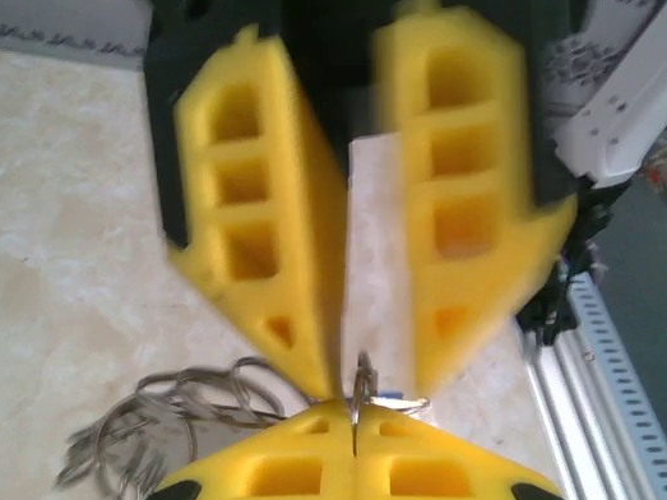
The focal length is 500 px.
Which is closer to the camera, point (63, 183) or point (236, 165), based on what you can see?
point (236, 165)

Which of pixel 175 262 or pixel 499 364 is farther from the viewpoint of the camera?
pixel 499 364

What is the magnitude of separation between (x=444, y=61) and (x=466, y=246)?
3.1cm

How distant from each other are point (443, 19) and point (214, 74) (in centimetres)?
4.0

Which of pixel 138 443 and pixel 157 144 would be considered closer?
pixel 157 144

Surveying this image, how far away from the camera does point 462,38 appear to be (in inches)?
3.07

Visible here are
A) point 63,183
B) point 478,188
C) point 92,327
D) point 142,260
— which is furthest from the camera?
point 63,183

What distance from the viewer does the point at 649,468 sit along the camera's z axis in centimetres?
43.9

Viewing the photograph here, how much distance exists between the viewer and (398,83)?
3.17 inches

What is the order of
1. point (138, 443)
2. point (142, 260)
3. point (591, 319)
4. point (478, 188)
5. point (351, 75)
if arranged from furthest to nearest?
point (591, 319)
point (142, 260)
point (138, 443)
point (351, 75)
point (478, 188)

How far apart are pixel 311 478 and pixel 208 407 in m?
0.334

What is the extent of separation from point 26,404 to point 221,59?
360mm

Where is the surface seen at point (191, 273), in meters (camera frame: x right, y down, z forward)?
(-0.025, 0.004, 0.090)

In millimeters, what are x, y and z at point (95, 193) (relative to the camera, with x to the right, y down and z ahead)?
(-223, -53, 476)

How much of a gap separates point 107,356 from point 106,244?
107 millimetres

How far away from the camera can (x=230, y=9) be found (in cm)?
9.2

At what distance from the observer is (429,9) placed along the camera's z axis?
8.0 cm

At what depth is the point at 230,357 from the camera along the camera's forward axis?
16.18 inches

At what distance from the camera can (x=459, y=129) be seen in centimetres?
7.8

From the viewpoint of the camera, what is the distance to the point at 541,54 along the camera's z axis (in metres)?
0.075

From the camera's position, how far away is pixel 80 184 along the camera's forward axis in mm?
478

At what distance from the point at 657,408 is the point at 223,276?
541 millimetres

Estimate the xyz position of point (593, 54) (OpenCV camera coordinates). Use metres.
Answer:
(0.389, -0.293, 0.728)
